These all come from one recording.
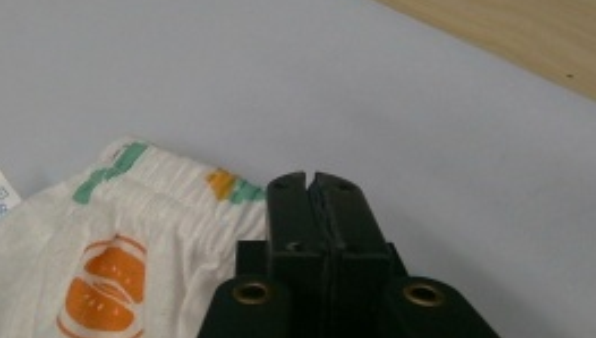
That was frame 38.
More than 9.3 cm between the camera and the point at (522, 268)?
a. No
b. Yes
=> b
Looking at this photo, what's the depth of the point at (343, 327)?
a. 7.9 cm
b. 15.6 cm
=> a
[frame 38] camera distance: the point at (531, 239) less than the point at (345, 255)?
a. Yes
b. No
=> b
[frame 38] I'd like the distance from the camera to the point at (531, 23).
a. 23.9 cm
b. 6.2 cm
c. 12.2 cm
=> a
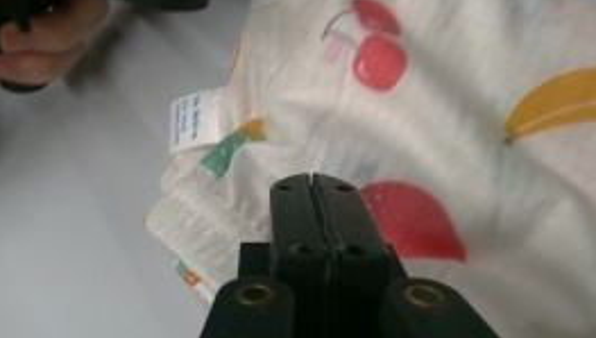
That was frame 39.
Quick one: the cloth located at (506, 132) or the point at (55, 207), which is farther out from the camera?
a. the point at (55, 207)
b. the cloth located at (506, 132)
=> a
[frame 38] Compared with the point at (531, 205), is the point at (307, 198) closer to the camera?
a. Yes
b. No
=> a
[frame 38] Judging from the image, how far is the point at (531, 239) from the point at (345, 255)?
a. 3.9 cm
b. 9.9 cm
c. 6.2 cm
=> b
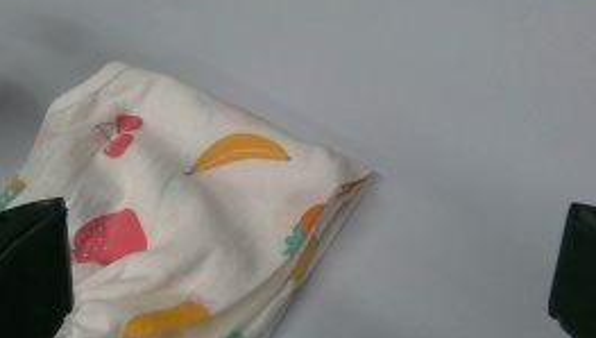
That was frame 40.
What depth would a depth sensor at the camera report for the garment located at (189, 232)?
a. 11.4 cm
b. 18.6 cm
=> b
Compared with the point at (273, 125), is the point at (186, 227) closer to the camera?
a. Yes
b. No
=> a
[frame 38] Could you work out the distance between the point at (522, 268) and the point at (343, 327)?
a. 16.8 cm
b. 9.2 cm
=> b
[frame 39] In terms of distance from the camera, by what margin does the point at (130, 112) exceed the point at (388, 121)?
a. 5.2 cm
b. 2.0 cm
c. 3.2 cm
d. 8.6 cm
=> d
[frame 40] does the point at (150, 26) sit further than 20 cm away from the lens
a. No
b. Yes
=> b
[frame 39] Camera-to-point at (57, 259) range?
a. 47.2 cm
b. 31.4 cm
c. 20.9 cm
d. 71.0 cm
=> c
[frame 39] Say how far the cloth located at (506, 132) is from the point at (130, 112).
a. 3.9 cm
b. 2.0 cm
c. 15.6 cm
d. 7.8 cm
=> c
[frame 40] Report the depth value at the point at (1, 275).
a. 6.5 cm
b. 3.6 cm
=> a
